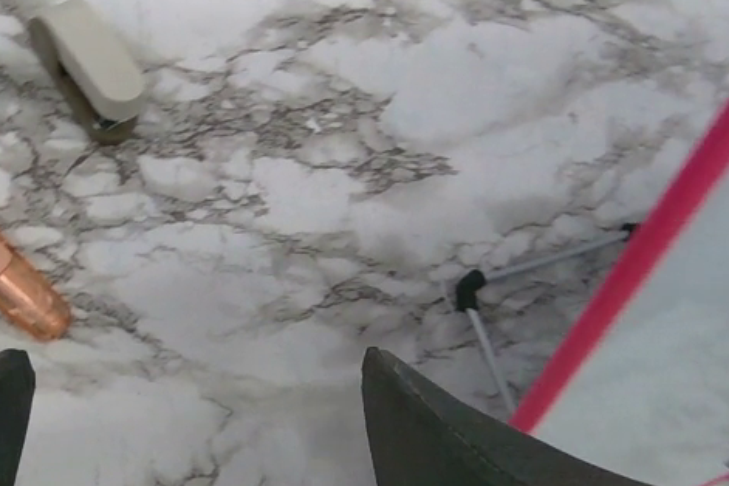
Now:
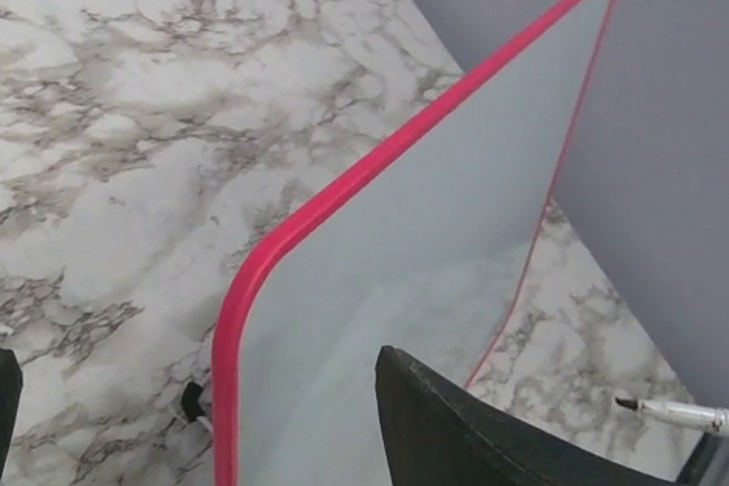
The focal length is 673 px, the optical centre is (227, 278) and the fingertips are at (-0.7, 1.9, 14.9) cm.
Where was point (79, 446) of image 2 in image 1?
[337, 275]
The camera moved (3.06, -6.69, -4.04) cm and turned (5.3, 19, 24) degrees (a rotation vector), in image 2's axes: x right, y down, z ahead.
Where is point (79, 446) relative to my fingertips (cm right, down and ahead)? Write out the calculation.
Match in image 1: (337, 275)
Lens distortion: small
Without the rotation = (337, 275) rotated by (-5.3, -19, -24) degrees = (120, 338)
Disparity in y = 338 - 446 = -108 px
Pixels from centre = 338 - 278 = 60 px
Depth = (focal length · move down - pixels from centre · move ahead) / disparity = (673 · (-6.69) - 60 · (-4.04)) / (-108) = (-4502.37 - (-242.4)) / (-108) = -4259.97 / (-108) = 39.4 cm
Right of the camera = (x - centre x) · depth / focal length = (79 - 227) · 39.4 / 673 = -8.7 cm
Down from the camera = (y - centre y) · depth / focal length = (446 - 278) · 39.4 / 673 = 9.8 cm
From the fingertips = (right, down, depth) - fingertips = (-8.7, 9.8, 39.4) - (-0.7, 1.9, 14.9) = (-8.0, 7.9, 24.5) cm
Would closing now pinch that exact spot? no
